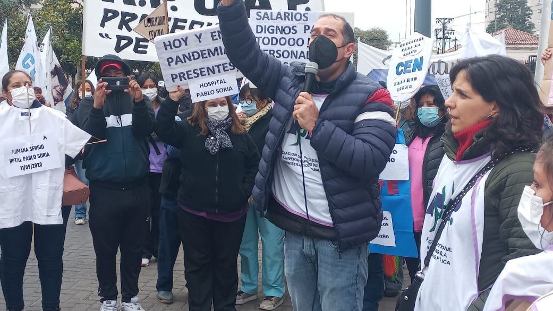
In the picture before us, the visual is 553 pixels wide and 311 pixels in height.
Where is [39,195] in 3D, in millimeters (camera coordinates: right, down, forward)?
(-1855, 311, 4564)

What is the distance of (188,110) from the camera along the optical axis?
201 inches

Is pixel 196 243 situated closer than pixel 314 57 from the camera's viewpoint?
No

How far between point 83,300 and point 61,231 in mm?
1035

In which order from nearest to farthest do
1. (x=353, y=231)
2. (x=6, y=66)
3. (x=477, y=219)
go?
(x=477, y=219) < (x=353, y=231) < (x=6, y=66)

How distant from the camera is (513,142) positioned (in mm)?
2159

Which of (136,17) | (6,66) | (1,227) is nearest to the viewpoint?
(1,227)

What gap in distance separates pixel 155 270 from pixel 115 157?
2157 millimetres

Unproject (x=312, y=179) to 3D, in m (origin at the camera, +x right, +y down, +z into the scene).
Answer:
(0.18, 0.12, 2.94)

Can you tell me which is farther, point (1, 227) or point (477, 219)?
point (1, 227)

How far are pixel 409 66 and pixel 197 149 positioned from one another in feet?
7.47

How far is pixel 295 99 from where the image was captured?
9.78 ft

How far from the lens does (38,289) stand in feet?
18.9

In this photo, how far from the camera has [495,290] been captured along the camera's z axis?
1277mm

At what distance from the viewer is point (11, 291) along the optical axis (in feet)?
15.4

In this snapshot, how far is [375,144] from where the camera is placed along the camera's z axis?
9.26 feet

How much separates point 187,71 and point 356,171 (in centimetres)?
205

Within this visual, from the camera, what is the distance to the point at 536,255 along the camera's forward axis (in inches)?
47.0

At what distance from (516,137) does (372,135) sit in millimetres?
809

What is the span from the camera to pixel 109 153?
480cm

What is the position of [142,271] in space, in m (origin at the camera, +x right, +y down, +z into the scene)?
(-1.49, 1.29, 6.51)

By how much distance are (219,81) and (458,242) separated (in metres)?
2.62
